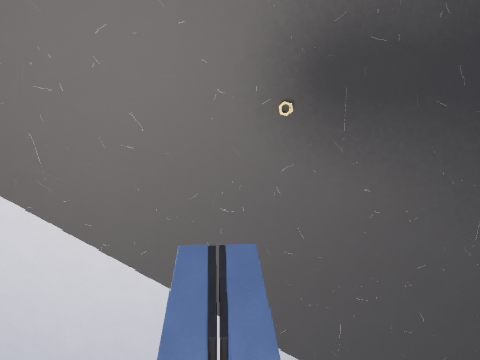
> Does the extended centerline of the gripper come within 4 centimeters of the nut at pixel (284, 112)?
No.
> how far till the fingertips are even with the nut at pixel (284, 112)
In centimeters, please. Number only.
23
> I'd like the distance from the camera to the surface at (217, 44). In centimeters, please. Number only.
30
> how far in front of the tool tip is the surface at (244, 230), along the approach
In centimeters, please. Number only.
23
